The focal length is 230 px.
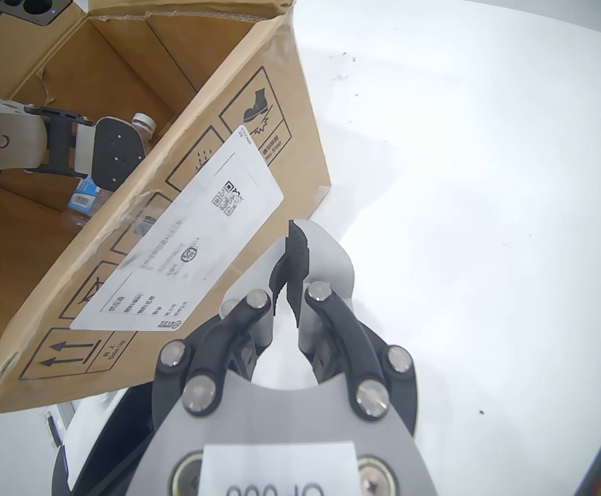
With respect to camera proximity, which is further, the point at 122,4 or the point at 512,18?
the point at 512,18

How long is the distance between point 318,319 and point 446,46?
0.36 meters

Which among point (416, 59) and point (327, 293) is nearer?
point (327, 293)

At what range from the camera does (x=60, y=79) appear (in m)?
0.20

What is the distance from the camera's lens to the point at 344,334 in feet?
0.24

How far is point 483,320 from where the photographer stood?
177mm

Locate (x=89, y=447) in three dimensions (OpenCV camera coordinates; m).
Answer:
(-0.514, 0.490, 0.498)

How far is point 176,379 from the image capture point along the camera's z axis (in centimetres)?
6.2

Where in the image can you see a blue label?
(88, 190)

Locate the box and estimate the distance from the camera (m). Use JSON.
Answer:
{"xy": [274, 128], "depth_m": 0.130}

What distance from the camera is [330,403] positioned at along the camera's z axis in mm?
59

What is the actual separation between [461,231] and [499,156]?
8.6 centimetres

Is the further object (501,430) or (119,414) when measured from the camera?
(119,414)

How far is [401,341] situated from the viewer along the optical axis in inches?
7.47

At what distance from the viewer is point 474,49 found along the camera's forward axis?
9.51 inches

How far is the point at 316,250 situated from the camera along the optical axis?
93mm

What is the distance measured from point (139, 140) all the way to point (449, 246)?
27.3 centimetres

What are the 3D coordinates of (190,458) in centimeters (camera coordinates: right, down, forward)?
(-2.4, 4.6, 4.8)

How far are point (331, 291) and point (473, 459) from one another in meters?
0.19
